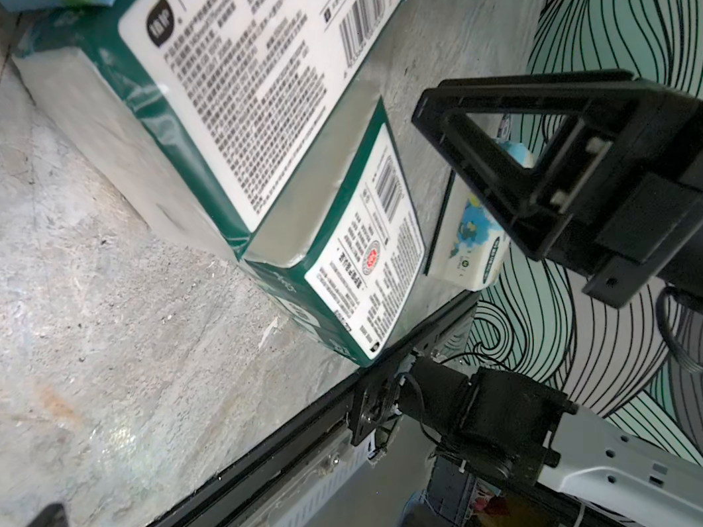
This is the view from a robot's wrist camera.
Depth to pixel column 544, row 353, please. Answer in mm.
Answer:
769 mm
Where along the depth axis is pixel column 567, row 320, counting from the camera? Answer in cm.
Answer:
74 cm
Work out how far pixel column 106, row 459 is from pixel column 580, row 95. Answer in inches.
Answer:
10 in
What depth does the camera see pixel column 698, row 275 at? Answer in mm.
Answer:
207 mm
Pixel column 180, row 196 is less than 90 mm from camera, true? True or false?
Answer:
false
